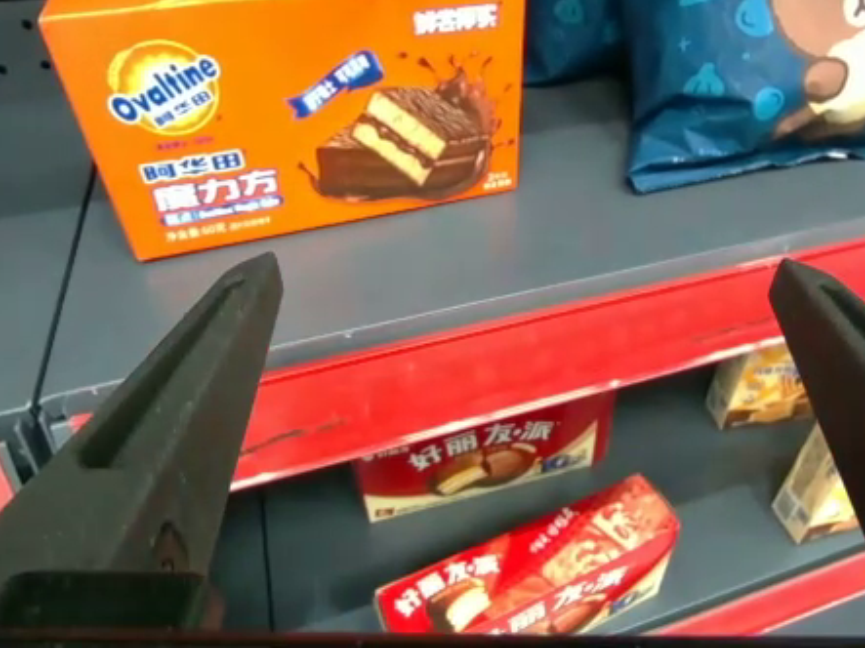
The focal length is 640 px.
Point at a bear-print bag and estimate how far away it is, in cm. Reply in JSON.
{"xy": [801, 53], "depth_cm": 29.7}
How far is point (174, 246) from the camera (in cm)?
27.1
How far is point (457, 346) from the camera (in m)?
0.25
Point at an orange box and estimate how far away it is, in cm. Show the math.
Pixel: (286, 104)
Edges: (79, 126), (521, 88)
Apparent size = √((521 - 79)² + (126 - 88)²) = 444 px
Real size ≈ 17.9 cm
Depth = focal length × real size / apparent size = 640 × 17.9 / 444 = 25.8 cm
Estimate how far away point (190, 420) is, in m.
0.08
